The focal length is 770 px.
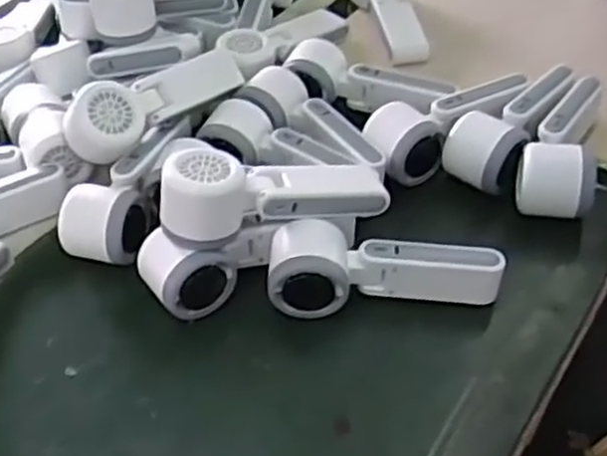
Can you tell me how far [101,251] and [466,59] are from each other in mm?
425

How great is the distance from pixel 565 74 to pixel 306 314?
34.2 centimetres

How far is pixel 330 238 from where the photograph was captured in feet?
1.864

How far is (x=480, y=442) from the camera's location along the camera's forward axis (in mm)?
490

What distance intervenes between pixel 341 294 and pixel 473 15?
45.2cm

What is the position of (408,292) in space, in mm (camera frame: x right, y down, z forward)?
(77, 47, 565)

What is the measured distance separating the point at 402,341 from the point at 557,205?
16.8 cm

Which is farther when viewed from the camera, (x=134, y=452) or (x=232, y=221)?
(x=232, y=221)

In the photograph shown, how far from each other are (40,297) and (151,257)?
102 mm

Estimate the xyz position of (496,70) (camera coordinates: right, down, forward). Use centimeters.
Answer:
(19.2, -15.7, 76.9)

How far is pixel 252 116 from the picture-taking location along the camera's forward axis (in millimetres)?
673

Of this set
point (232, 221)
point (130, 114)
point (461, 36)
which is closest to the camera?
point (232, 221)

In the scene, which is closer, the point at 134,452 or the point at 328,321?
the point at 134,452

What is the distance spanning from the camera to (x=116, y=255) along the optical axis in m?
0.581

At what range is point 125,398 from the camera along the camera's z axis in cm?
52.4

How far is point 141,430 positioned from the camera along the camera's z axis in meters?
0.504

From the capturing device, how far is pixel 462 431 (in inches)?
19.57

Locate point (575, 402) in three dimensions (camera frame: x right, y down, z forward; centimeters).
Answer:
(54.4, 34.9, 153.6)

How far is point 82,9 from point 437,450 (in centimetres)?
52.4

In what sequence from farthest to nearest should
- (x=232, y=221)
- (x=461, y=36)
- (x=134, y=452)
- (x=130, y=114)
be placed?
(x=461, y=36)
(x=130, y=114)
(x=232, y=221)
(x=134, y=452)

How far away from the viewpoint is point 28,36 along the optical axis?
2.613 feet

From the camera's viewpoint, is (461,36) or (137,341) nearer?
(137,341)

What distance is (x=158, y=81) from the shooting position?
0.657m
